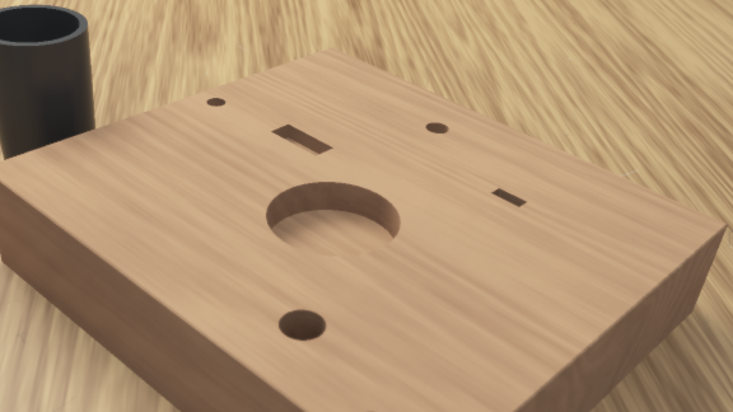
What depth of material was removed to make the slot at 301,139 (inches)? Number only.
0.2
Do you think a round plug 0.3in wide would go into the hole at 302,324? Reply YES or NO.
YES
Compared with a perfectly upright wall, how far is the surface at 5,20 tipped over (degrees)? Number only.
2
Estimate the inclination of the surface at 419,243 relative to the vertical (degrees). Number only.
90
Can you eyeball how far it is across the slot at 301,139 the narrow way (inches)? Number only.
0.4
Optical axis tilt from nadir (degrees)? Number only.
58
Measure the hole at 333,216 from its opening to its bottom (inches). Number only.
0.4
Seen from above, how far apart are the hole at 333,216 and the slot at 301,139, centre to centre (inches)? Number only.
2.0
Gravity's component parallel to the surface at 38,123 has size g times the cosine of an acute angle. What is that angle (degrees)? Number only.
2
